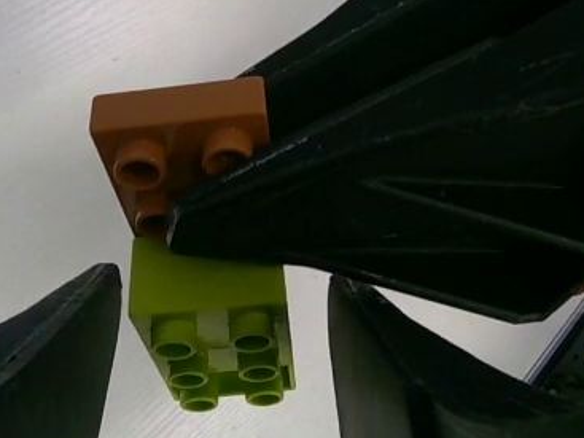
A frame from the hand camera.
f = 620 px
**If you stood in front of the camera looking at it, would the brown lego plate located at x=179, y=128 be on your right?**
yes

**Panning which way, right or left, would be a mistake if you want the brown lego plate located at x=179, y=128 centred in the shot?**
right

